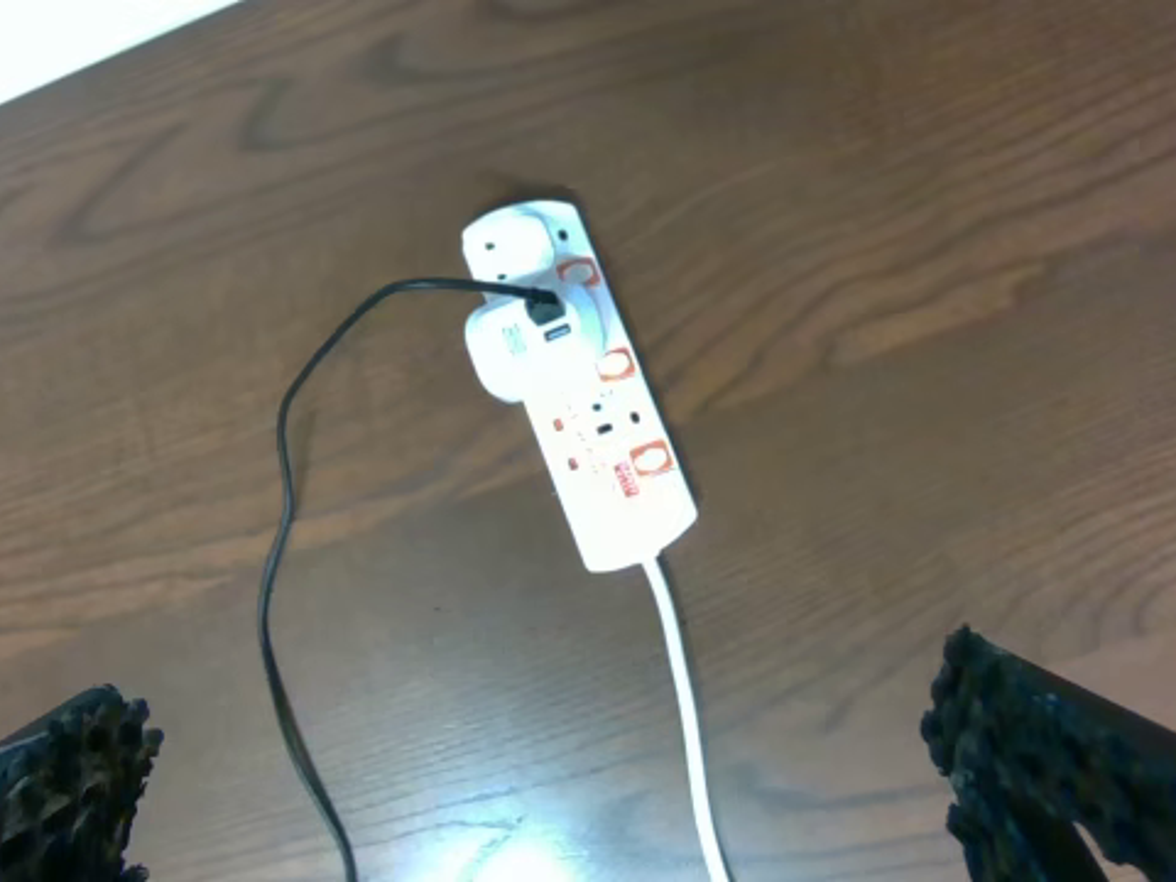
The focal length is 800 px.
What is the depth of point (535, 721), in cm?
43.8
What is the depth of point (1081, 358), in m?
0.421
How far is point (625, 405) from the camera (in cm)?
42.8
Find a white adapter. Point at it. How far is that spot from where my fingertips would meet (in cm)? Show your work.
Where the fingertips would meet: pixel (503, 729), depth ≈ 9.5 cm
White adapter: pixel (557, 363), depth ≈ 40.1 cm
Forward = object depth − fingertip depth = 40.1 − 9.5 = 30.6 cm
Right of the fingertips ≈ 2.7 cm
Down from the fingertips ≈ -7.2 cm
Total distance = √(forward² + right² + down²) = √(30.6² + 2.7² + (-7.2)²) = 31.6 cm
